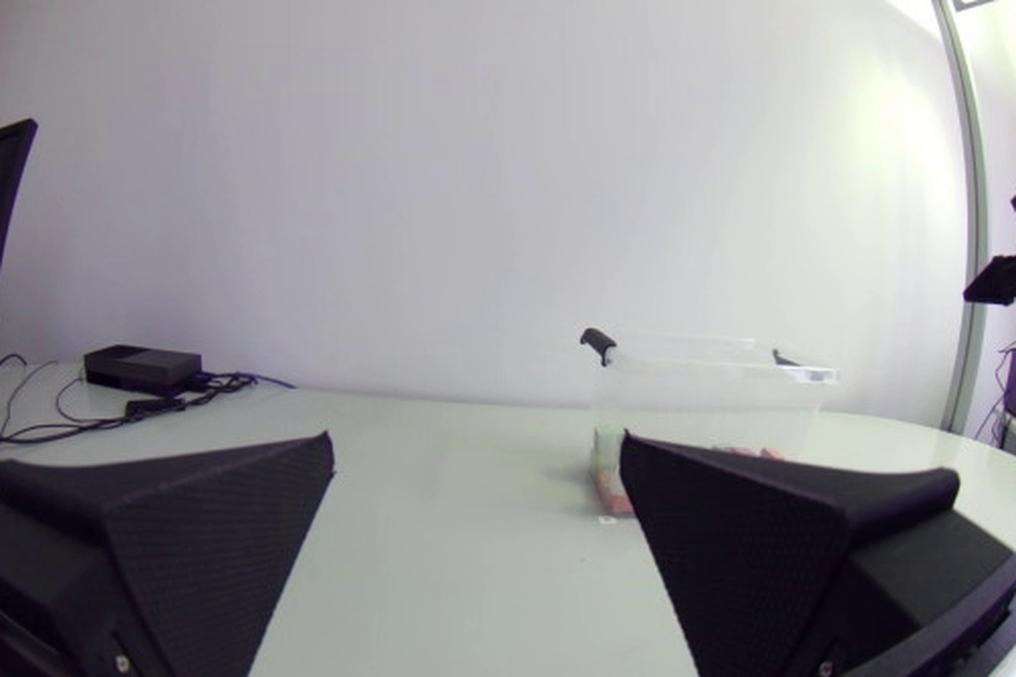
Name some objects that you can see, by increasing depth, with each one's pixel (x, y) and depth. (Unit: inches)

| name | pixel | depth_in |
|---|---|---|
| clear plastic bin | [748, 395] | 15.6 |
| black power adapter box | [156, 371] | 25.6 |

